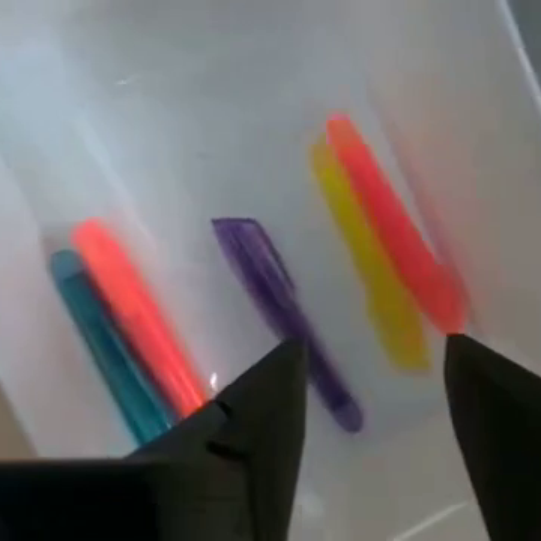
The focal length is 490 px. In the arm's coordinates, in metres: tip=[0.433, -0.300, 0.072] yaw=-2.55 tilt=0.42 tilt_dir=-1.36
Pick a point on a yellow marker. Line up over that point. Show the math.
Yellow marker: at (394, 314)
Going straight down, the gripper lands at: (332, 328)
Offset right in the image ~ 0.023 m
Offset up in the image ~ 0.005 m
Image right, in the arm's axes = (cos(yaw), sin(yaw)) = (cos(-2.55), sin(-2.55)) = (-0.830, -0.558)
Image up, in the arm's axes = (-sin(yaw), cos(yaw)) = (0.558, -0.830)
Move = offset right * image right + offset up * image up = 0.023 * (-0.830, -0.558) + 0.005 * (0.558, -0.830) = (-0.016, -0.017) m
Target = tip + move = (0.433, -0.300) + (-0.016, -0.017) = (0.417, -0.317) m
Length of the move = sqrt((-0.016)**2 + (-0.017)**2) = 0.023 m
Lined up already (within 0.02 m)? 0.023 >= 0.02, so no
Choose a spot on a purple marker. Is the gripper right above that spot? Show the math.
Purple marker: at (251, 253)
Going straight down, the gripper lands at: (332, 328)
Offset right in the image ~ -0.029 m
Offset up in the image ~ 0.027 m
Image right, in the arm's axes = (cos(yaw), sin(yaw)) = (cos(-2.55), sin(-2.55)) = (-0.830, -0.558)
Image up, in the arm's axes = (-sin(yaw), cos(yaw)) = (0.558, -0.830)
Move = offset right * image right + offset up * image up = -0.029 * (-0.830, -0.558) + 0.027 * (0.558, -0.830) = (0.039, -0.006) m
Target = tip + move = (0.433, -0.300) + (0.039, -0.006) = (0.472, -0.306) m
Length of the move = sqrt(0.039**2 + (-0.006)**2) = 0.039 m
Lined up (within 0.02 m)? 0.039 >= 0.02, so no
